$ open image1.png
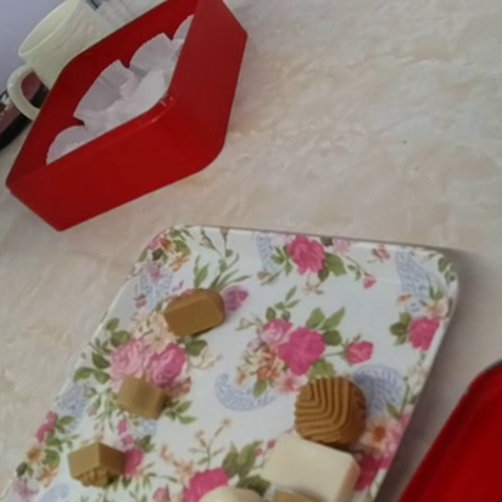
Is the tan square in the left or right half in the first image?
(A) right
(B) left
B

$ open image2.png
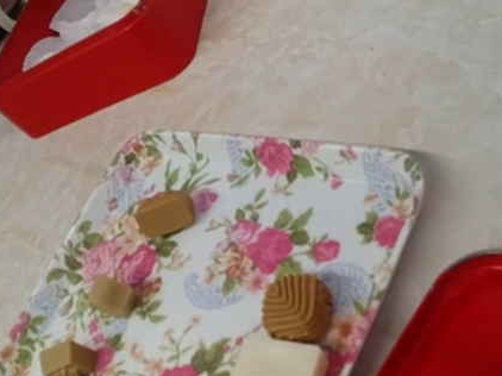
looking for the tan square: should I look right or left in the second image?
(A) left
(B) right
A

